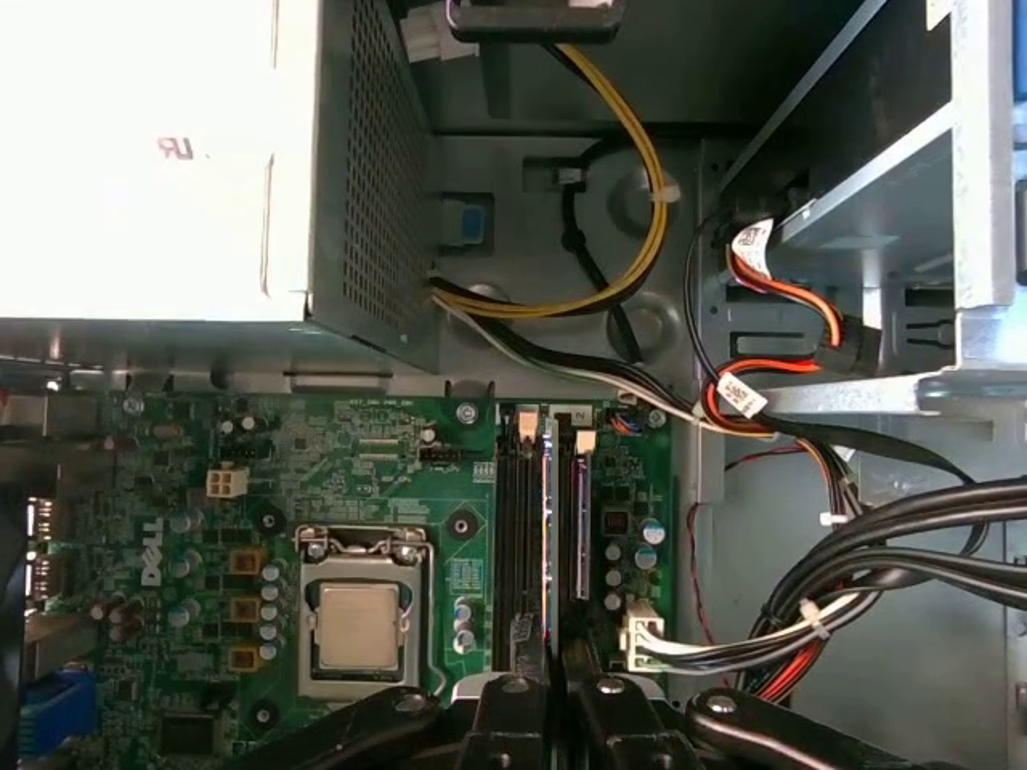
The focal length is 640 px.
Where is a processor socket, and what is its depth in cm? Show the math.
Pixel: (361, 628)
Endpoints: (300, 614), (428, 612)
Size in the image = √((428 - 300)² + (614 - 612)²) = 128 px
True size ≈ 4.8 cm
Distance from the camera = focal length × true size / size in the image = 640 × 4.8 / 128 = 24.0 cm
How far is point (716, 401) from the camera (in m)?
0.223
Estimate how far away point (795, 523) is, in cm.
25.8
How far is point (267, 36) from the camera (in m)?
0.107
